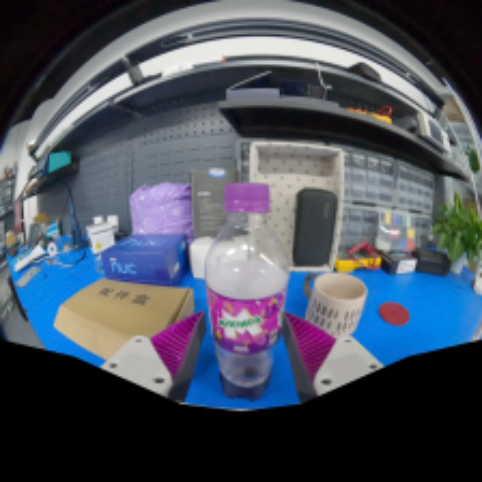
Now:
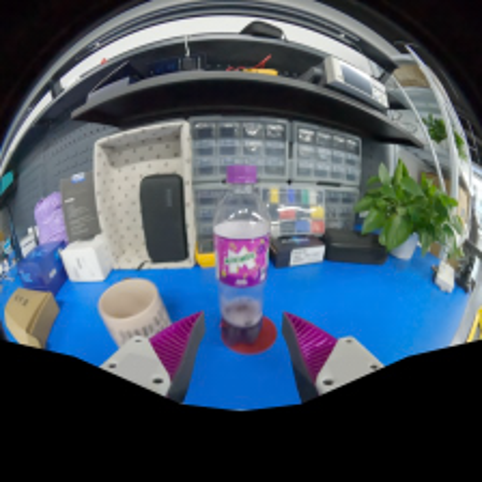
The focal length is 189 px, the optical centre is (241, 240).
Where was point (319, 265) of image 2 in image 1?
[412, 274]
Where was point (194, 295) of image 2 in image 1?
hidden
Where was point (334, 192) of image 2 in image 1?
[417, 218]
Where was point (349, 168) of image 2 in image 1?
[426, 199]
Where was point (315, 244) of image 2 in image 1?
[410, 258]
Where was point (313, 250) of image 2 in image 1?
[409, 262]
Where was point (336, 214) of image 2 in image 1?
[418, 236]
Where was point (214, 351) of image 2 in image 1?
[380, 327]
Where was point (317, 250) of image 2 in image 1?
[412, 263]
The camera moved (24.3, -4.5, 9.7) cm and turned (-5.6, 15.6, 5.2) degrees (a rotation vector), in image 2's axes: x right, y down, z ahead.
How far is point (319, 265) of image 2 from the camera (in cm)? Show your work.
Same point in image 1: (412, 274)
Lens distortion: too large to triangulate
Depth: about 46.3 cm
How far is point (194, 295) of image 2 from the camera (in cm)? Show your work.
Same point in image 1: hidden, so can't triangulate
Depth: about 36.0 cm
